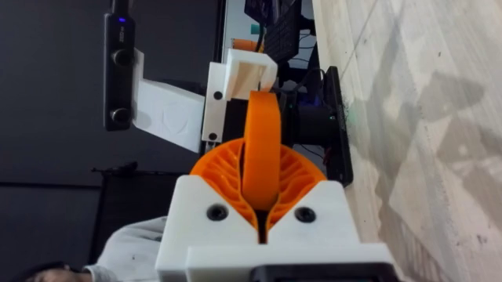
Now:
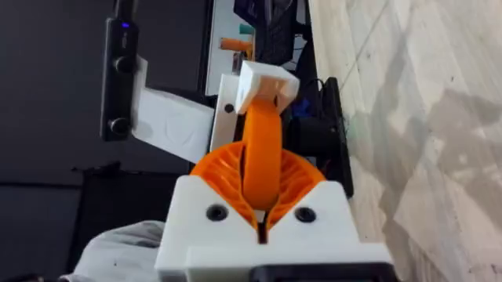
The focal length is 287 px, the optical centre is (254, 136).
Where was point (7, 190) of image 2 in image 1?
[33, 191]
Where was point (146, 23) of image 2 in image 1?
[160, 27]
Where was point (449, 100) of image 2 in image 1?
[438, 82]
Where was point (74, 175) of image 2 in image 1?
[94, 176]
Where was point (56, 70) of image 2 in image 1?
[75, 75]
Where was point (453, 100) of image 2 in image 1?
[442, 78]
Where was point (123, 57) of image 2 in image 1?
[121, 50]
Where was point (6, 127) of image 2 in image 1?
[31, 131]
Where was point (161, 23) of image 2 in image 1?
[175, 26]
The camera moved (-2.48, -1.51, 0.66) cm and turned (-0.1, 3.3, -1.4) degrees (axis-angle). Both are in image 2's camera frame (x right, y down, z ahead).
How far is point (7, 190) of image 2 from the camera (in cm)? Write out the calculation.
Match in image 1: (33, 191)
Lens distortion: small
With the camera's turn undone = (33, 191) rotated by (0.1, -3.3, 1.4) degrees = (4, 187)
Shift in x = 4 - 7 = -3 px, too small to triangulate
Estimated depth ≈ 184.6 cm
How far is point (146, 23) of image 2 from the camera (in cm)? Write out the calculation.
Match in image 1: (160, 27)
Lens distortion: small
With the camera's turn undone = (160, 27) rotated by (0.1, -3.3, 1.4) degrees = (144, 22)
Shift in x = 144 - 146 = -2 px, too small to triangulate
Estimated depth ≈ 302.7 cm
